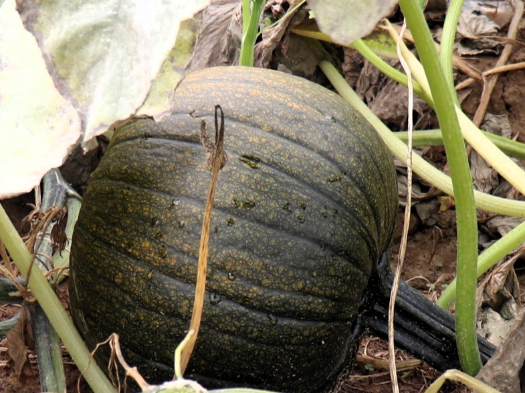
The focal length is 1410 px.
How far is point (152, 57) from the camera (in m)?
0.849
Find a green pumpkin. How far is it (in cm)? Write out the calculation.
Location: (257, 238)
Edge pixels: (83, 206), (450, 318)
Span in pixels = sqrt((450 - 83)**2 + (318 - 206)**2) = 384 px
True span ~ 32.1 cm
Depth = focal length * true span / span in pixels = 1410 * 32.1 / 384 = 117.9 cm
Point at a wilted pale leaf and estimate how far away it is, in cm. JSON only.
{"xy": [16, 111], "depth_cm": 94.1}
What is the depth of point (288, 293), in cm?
116.4
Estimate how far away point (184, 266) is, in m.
1.154
